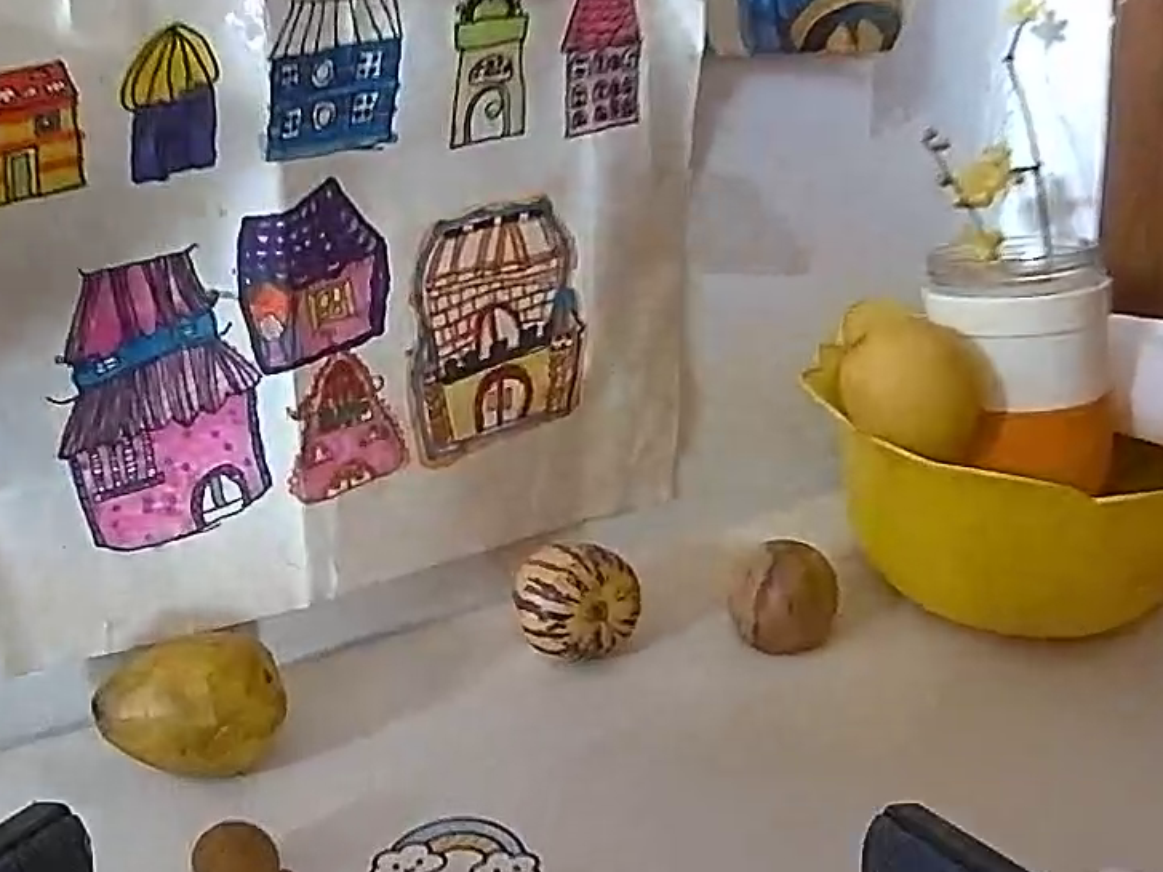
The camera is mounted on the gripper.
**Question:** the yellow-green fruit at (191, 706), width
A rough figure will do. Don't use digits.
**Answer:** Five centimetres.

